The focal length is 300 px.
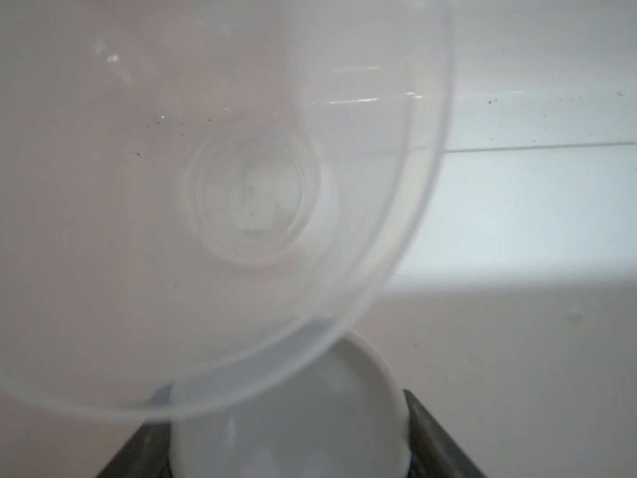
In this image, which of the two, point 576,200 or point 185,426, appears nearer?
point 185,426

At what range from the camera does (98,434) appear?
13.0 cm

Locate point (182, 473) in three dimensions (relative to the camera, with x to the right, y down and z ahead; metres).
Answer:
(-0.035, 0.057, 0.074)

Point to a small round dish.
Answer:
(289, 455)

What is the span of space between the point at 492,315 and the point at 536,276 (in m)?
0.024

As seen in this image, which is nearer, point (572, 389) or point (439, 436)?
point (439, 436)

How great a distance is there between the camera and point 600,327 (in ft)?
0.474

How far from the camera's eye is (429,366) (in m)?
0.139

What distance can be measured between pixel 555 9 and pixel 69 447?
0.917 feet

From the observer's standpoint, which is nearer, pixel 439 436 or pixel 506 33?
pixel 439 436

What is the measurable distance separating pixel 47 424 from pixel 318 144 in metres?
0.174

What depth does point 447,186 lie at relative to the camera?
0.440 ft

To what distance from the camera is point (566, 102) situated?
0.443 feet

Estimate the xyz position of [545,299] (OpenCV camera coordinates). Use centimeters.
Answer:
(9.8, 2.4, 14.1)

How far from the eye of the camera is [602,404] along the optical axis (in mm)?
147

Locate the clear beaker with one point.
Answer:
[195, 201]

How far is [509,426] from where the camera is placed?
0.144m

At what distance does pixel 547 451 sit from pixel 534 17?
0.175m

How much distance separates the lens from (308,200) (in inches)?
5.11
